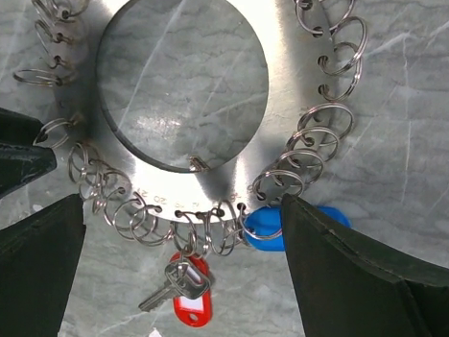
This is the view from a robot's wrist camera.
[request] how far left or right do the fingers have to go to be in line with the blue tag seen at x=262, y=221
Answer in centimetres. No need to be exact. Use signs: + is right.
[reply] 4
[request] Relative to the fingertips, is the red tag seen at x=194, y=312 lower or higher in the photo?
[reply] lower
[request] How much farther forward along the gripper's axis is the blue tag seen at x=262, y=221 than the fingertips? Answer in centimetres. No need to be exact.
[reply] 1
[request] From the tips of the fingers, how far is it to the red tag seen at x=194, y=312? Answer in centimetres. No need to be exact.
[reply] 10
